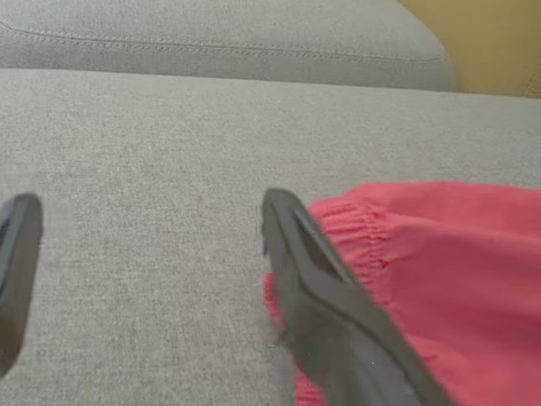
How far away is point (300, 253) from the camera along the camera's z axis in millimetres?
92

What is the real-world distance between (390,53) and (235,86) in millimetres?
294

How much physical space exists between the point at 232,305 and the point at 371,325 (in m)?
0.158

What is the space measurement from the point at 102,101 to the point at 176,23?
242mm

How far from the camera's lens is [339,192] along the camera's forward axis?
0.312 m

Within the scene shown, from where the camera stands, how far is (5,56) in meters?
0.501

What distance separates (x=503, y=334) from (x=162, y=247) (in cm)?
13.1

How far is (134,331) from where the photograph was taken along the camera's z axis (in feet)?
0.689

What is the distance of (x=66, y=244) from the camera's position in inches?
9.19

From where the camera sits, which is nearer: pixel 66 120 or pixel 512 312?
pixel 512 312

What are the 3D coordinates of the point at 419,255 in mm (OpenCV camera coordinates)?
(45, 16, 190)

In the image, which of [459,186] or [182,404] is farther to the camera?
[459,186]

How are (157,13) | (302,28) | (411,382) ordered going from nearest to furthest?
1. (411,382)
2. (157,13)
3. (302,28)

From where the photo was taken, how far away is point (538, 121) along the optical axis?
471mm

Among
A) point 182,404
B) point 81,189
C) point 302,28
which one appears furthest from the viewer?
point 302,28

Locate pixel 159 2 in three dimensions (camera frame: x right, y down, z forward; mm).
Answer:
(-115, -213, 570)

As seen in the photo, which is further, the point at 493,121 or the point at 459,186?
the point at 493,121

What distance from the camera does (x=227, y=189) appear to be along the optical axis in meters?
0.291

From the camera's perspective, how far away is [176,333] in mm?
215

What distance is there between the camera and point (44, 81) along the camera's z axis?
36.2 centimetres

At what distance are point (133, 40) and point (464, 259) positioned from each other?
43.0 centimetres

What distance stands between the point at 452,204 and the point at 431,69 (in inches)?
19.59

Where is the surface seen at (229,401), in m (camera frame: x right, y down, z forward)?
(-0.015, 0.069, 0.201)
